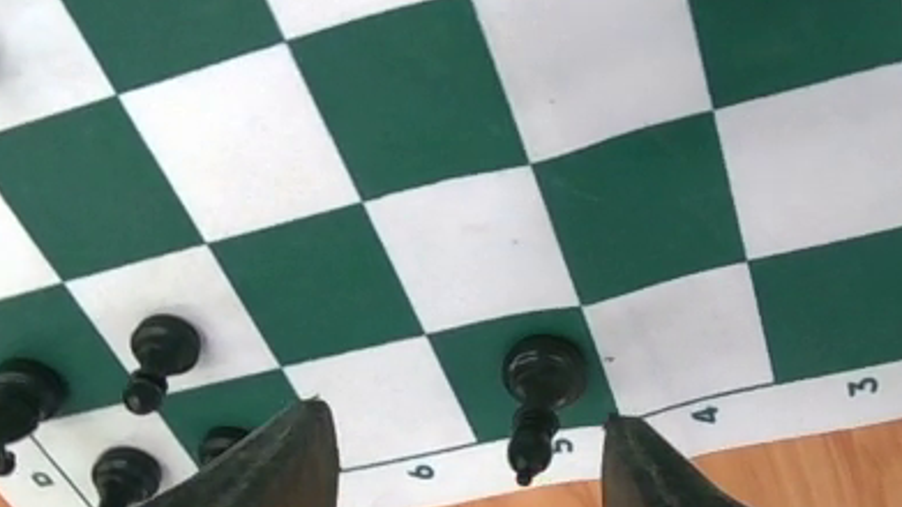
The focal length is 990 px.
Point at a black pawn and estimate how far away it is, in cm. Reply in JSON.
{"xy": [540, 381], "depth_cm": 22.3}
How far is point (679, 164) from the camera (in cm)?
20.0
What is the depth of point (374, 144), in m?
0.200
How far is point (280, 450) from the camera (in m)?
0.124
